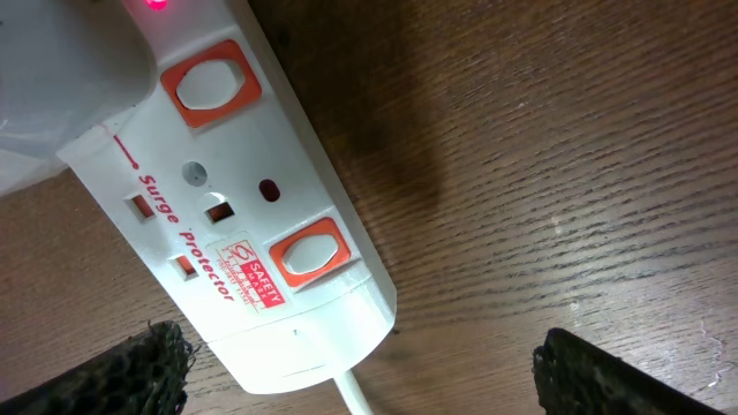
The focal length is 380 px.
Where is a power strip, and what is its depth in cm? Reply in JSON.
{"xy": [203, 168], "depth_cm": 10.5}
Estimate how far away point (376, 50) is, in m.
0.112
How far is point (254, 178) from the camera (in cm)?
10.6
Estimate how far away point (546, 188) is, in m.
0.124
